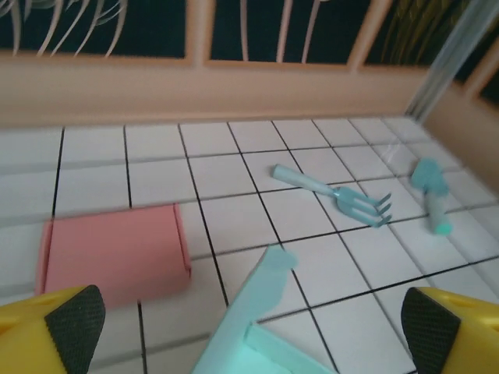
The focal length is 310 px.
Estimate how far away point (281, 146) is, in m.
0.613
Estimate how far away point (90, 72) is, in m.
0.521
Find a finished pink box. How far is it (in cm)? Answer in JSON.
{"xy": [130, 252], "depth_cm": 34.9}
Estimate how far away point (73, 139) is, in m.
0.521
